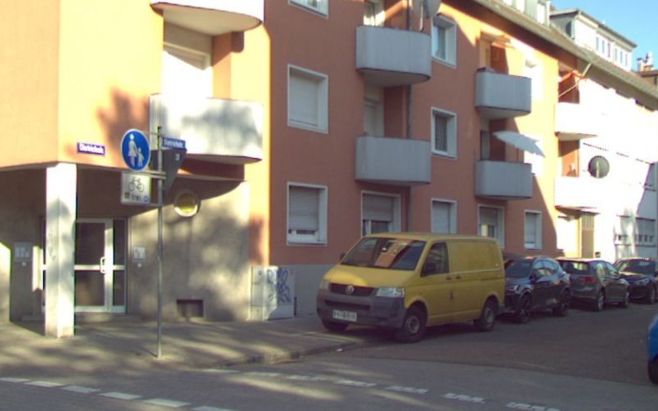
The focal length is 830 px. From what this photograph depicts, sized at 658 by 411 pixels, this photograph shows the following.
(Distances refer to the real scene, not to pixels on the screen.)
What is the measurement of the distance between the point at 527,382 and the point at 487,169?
1682cm

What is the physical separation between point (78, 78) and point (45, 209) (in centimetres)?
405

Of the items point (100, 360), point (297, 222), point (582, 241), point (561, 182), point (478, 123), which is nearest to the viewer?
point (100, 360)

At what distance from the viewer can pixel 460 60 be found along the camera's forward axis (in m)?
26.5

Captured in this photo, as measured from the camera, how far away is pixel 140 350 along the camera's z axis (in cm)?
1291

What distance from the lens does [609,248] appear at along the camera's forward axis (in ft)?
126

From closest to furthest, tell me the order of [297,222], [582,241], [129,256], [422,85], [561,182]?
[129,256], [297,222], [422,85], [561,182], [582,241]

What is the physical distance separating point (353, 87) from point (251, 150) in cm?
592

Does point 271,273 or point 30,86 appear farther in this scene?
point 271,273

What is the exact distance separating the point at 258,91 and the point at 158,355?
25.1ft

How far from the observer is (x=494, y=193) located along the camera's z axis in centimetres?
2705

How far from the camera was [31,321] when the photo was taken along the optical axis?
16423mm

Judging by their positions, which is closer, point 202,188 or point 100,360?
point 100,360

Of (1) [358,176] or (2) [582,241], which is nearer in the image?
(1) [358,176]

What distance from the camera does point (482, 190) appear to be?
26.9 metres

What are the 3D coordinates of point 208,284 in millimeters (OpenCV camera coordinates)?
(-2563, 1634, 17311)

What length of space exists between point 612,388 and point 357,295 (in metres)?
5.39

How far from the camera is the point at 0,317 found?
1645cm

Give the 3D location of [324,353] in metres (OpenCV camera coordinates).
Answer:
(-0.09, 2.38, 13.74)

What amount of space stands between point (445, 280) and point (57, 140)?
7520 mm

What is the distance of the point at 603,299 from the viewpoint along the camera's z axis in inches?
962

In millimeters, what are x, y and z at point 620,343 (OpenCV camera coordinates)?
(4987, 2348, 15179)

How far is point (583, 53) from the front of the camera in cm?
3536
